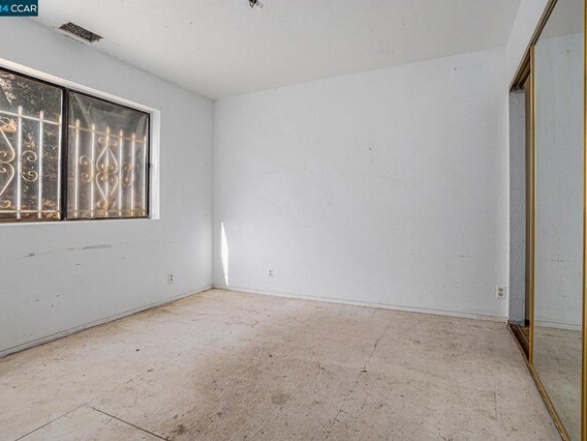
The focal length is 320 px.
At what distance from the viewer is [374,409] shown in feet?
6.03

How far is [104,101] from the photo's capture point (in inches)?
138

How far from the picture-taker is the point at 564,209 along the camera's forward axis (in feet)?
5.13

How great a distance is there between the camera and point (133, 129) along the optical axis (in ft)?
12.5

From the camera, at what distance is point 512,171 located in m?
3.04

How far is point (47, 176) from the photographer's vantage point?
301 cm

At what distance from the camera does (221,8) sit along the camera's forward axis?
2.64 meters

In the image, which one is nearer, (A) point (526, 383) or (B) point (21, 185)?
(A) point (526, 383)

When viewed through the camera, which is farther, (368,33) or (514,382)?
(368,33)

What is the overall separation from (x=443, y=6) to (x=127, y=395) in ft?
11.9

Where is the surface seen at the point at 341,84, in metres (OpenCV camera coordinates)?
(0.59, -1.66, 3.94)

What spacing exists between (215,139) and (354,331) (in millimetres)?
3362

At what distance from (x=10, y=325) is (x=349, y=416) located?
8.92 ft

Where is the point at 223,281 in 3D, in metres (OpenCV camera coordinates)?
(-1.02, 0.89, 4.79)

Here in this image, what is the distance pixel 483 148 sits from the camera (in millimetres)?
3266

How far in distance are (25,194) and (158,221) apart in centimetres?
132

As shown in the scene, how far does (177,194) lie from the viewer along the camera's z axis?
4.23 meters

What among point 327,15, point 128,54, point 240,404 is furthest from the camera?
point 128,54

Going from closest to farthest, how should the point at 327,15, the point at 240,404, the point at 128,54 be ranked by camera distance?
the point at 240,404 → the point at 327,15 → the point at 128,54

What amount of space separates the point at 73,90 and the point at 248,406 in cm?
326

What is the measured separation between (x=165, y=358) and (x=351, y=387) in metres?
1.45

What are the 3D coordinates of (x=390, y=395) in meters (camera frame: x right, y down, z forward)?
(0.60, 1.08, 1.97)

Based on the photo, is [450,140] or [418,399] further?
[450,140]
